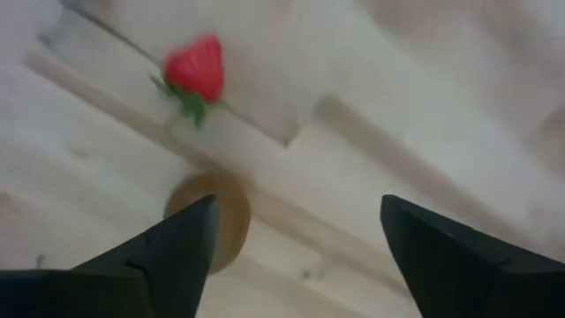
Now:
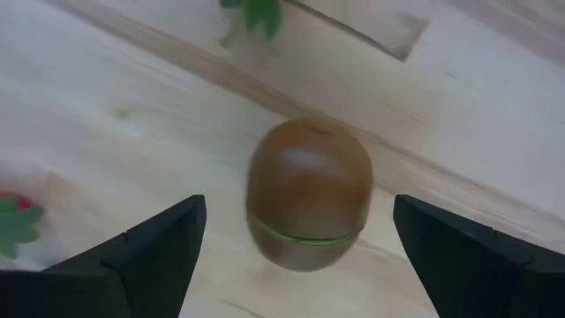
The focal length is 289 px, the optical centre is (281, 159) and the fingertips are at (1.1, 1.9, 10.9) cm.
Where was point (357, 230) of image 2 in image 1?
[239, 248]
